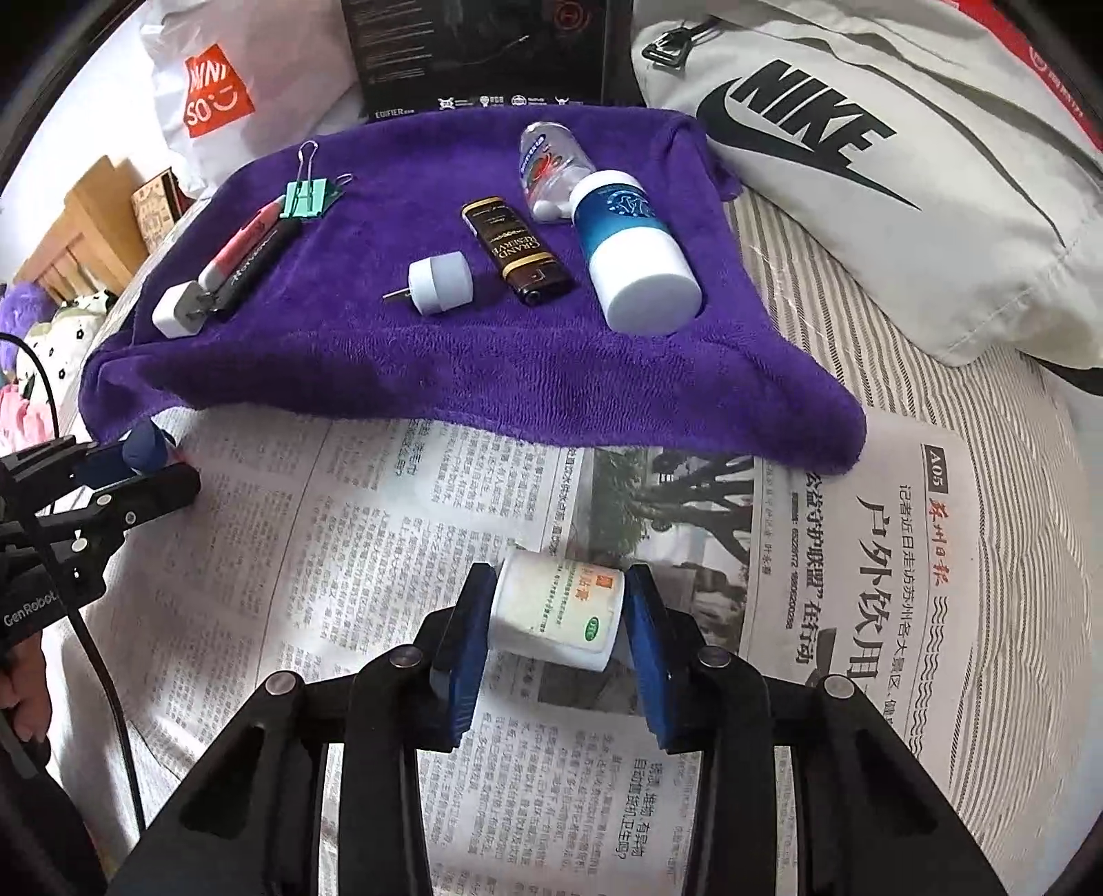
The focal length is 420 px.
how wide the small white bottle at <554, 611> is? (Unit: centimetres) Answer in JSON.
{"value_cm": 3.2}
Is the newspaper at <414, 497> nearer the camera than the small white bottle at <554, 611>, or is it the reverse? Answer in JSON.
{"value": "small white bottle"}
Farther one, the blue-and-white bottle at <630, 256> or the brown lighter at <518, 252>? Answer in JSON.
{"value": "brown lighter"}
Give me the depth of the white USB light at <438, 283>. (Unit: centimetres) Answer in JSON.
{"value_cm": 14.6}
